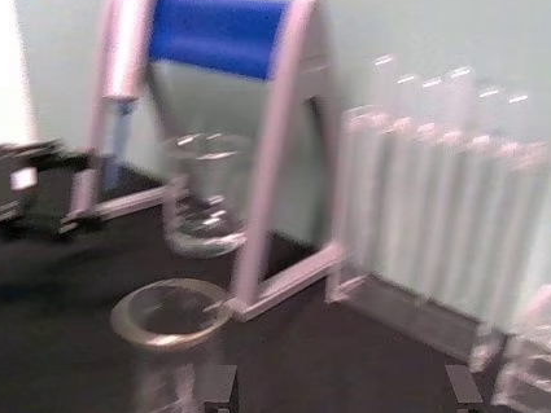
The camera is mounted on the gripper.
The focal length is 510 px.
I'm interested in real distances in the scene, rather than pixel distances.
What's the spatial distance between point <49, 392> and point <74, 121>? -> 66.2 cm
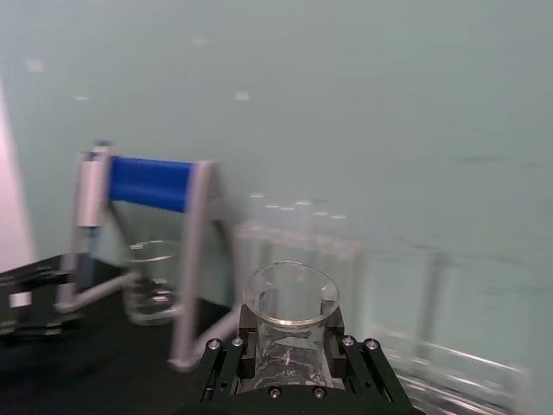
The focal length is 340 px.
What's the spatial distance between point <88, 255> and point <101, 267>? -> 22.1 cm
